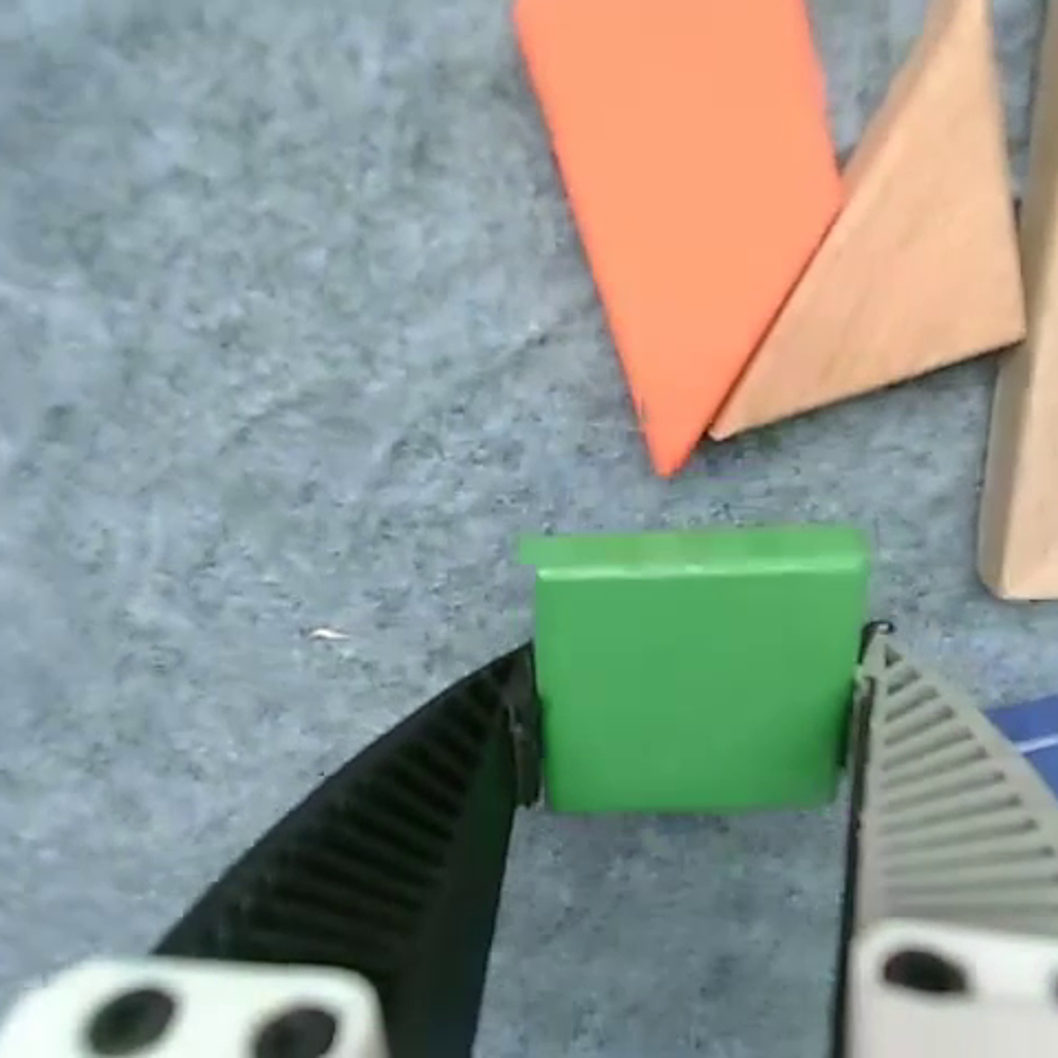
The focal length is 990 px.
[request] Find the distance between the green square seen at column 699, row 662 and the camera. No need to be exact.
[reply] ~12 centimetres
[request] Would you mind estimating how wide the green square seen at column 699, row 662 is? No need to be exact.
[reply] ~4 centimetres
